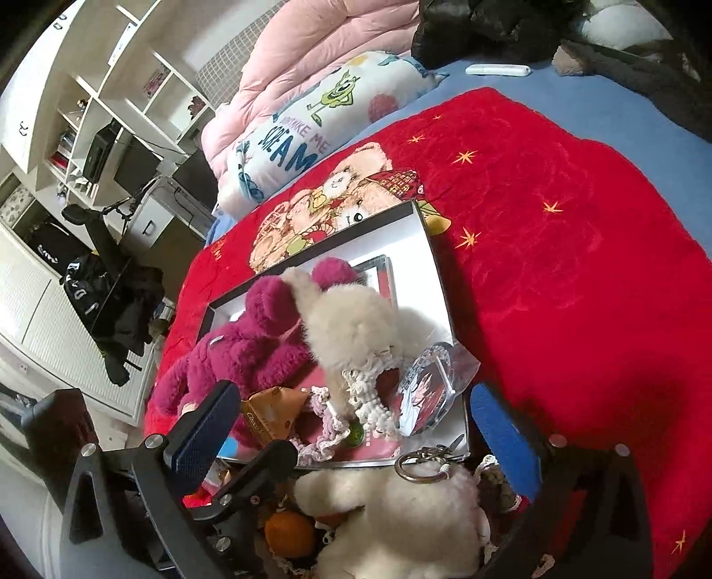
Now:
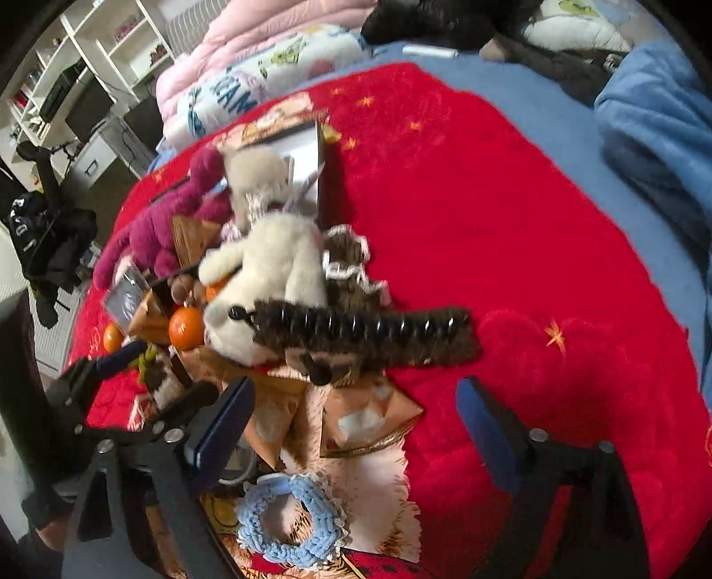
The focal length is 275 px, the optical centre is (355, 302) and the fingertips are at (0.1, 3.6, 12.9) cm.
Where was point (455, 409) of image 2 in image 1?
out of view
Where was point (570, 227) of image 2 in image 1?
out of view
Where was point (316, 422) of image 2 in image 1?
out of view
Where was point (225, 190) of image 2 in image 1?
[300, 327]
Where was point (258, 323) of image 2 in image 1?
out of view
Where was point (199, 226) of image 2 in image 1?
[278, 402]
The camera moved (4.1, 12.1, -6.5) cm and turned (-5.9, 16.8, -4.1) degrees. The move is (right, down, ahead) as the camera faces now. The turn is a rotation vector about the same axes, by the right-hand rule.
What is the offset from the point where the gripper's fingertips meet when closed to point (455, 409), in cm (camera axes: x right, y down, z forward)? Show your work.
In image 1: out of view, so can't triangulate
Depth by eye ≈ 13.0 cm
Right of the camera ≈ 5.2 cm
Down from the camera ≈ 5.6 cm
Offset = (right, down, depth) − fingertips = (5.2, 5.6, 13.0) − (0.1, 3.6, 12.9) = (5.1, 2.0, 0.1) cm
If I closed now, would that point be between the fingertips? no
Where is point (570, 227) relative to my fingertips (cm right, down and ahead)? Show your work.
In image 1: out of view, so can't triangulate
Depth by eye ≈ 15.4 cm
Right of the camera ≈ 16.2 cm
Down from the camera ≈ -5.6 cm
Offset = (right, down, depth) − fingertips = (16.2, -5.6, 15.4) − (0.1, 3.6, 12.9) = (16.1, -9.2, 2.5) cm
If I closed now, would that point be between the fingertips? no
